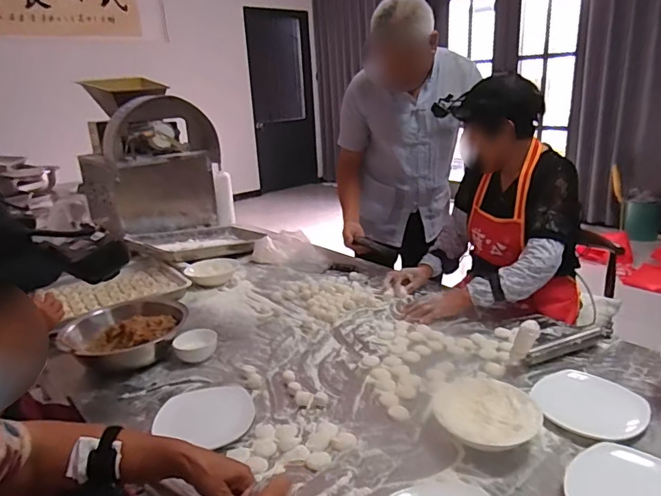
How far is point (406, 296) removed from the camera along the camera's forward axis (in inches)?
52.53

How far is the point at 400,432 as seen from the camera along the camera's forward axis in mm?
843

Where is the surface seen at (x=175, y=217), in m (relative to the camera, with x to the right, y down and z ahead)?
(-0.594, -0.117, 1.879)

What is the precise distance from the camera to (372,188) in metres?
1.68

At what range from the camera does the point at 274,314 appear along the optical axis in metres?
1.30

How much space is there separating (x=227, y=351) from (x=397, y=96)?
0.92m

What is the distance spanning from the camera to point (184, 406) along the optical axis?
3.077ft

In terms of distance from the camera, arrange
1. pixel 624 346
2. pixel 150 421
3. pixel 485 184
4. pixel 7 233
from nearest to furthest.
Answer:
pixel 7 233 < pixel 150 421 < pixel 624 346 < pixel 485 184

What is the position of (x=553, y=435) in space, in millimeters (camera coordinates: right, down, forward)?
(375, 314, 815)

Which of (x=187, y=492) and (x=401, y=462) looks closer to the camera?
(x=187, y=492)

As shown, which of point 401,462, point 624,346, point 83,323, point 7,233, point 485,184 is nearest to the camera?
point 7,233

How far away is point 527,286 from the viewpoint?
1.17 meters

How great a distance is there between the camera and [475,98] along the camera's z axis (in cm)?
125.5

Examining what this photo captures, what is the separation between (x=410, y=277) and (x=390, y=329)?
0.24 meters

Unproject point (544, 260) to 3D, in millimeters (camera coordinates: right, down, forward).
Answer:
(511, 30, 1159)

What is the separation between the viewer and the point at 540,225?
118.2 cm

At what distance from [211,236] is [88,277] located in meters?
1.48

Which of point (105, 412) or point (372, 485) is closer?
point (372, 485)

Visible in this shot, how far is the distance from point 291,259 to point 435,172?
553mm

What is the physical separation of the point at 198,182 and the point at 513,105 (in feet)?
3.90

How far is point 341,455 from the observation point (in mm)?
799

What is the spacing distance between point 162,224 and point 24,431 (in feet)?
4.15

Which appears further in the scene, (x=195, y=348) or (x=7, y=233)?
(x=195, y=348)
